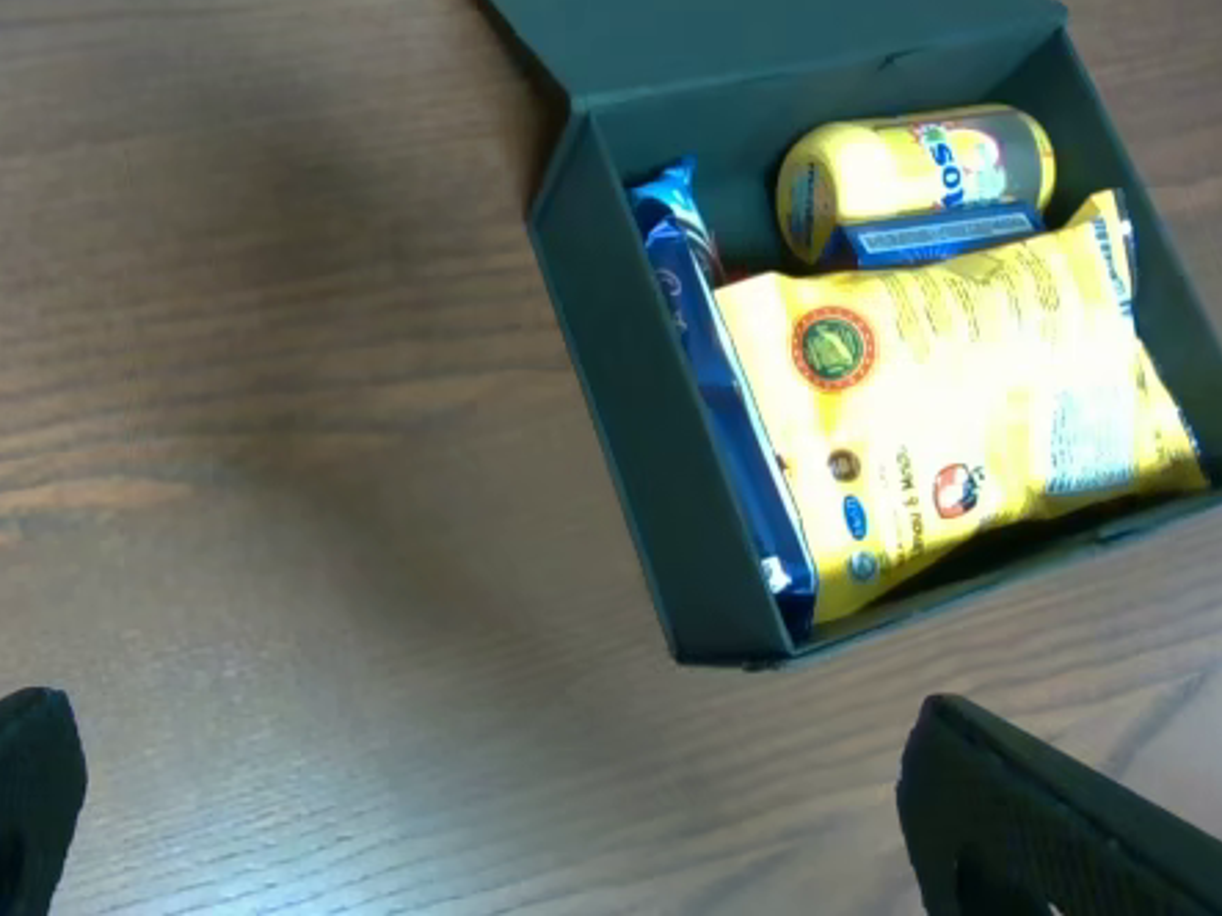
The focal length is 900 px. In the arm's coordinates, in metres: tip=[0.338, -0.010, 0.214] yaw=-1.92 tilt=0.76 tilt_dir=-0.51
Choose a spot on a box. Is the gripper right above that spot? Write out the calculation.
Box: pixel (718, 34)
Spot straight below the gripper: (377, 701)
Error right in the image ≈ 0.105 m
Error up in the image ≈ 0.228 m
Image right, in the arm's axes = (cos(yaw), sin(yaw)) = (cos(-1.92), sin(-1.92)) = (-0.342, -0.940)
Image up, in the arm's axes = (-sin(yaw), cos(yaw)) = (0.940, -0.342)
Move = error right × image right + error up × image up = 0.105 × (-0.342, -0.940) + 0.228 × (0.940, -0.342) = (0.178, -0.177) m
Goal = tip + move = (0.338, -0.010) + (0.178, -0.177) = (0.516, -0.187) m
Length of the move = √(0.178² + (-0.177)²) = 0.251 m
Lined up (within 0.02 m)? 0.251 ≥ 0.02, so no
